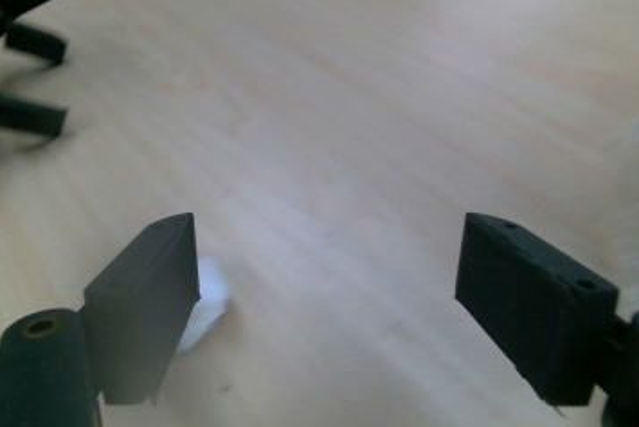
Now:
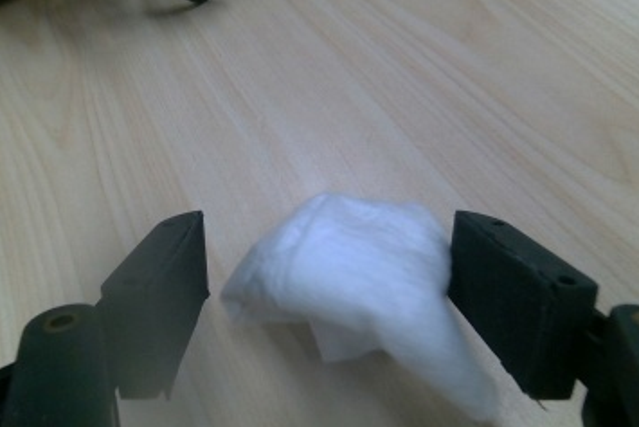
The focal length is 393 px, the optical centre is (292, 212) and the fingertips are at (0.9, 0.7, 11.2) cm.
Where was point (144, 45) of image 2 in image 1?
[17, 174]
